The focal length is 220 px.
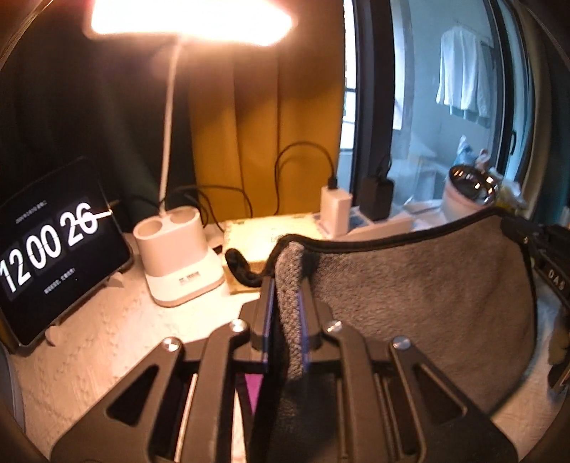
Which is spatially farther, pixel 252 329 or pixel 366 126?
pixel 366 126

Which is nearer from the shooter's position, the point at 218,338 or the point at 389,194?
the point at 218,338

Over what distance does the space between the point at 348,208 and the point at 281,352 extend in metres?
0.23

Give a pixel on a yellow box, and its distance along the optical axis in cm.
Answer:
(263, 231), 26.2 cm

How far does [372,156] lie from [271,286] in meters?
0.45

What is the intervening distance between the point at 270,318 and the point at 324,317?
0.072ft

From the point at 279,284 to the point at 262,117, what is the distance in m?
0.25

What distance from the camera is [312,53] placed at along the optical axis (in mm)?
216

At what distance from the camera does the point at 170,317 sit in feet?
0.68

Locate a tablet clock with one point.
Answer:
(46, 246)

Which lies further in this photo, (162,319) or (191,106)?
(191,106)

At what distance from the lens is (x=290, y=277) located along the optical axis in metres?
0.11

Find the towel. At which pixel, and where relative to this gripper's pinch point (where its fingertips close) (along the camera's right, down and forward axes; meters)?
(420, 295), offset (0.090, 0.008, -0.012)

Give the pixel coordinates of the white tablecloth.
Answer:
(107, 341)

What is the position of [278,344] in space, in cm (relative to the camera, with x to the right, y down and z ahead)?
(-0.2, 5.2, 9.0)

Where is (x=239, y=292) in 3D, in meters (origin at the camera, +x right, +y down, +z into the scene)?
(-0.051, 0.072, 0.243)

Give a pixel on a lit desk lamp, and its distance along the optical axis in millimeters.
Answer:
[178, 249], 245 millimeters

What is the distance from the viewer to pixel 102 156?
0.22m

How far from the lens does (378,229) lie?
321 mm

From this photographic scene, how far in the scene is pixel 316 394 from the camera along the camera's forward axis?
86 millimetres

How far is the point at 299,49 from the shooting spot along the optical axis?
0.21m

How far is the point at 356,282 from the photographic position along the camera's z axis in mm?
128
